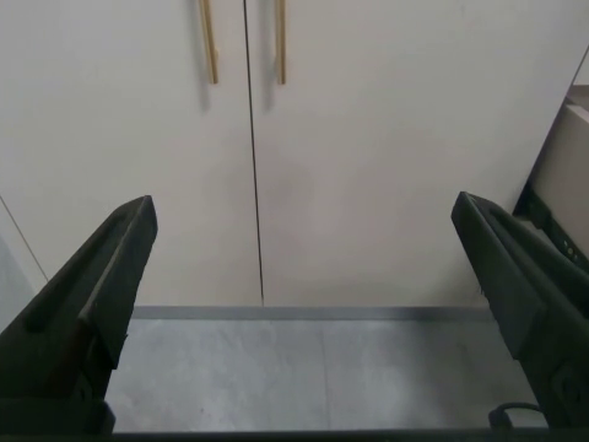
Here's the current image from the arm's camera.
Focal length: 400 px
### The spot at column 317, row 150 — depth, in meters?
0.568 m.

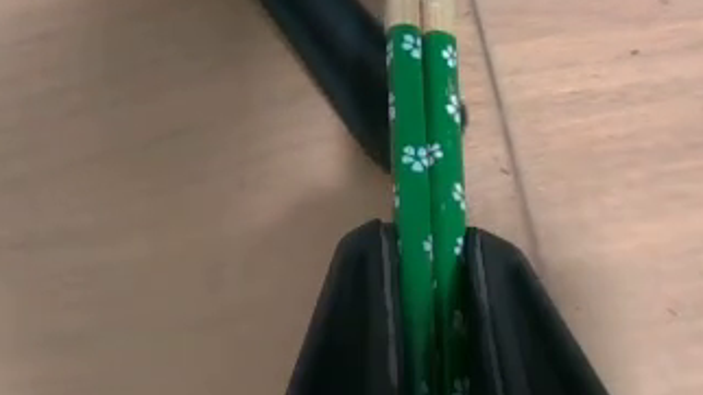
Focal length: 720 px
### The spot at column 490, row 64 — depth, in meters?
0.194 m.

